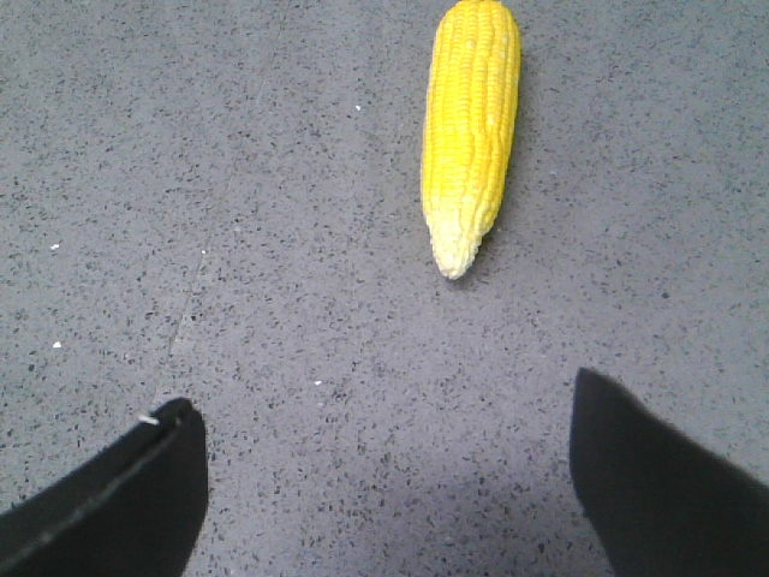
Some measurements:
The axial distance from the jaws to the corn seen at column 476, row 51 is 9.9 inches.
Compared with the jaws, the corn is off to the right.
